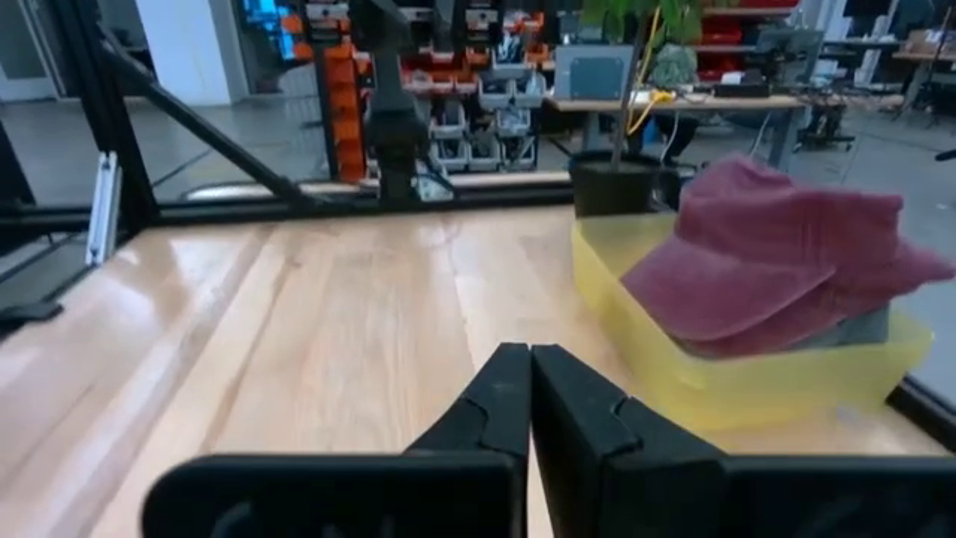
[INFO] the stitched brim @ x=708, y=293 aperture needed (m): 0.06
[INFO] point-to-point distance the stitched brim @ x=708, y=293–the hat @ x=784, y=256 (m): 0.06
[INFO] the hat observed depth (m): 0.35
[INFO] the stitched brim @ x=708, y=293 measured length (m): 0.12
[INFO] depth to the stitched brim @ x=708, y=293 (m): 0.36
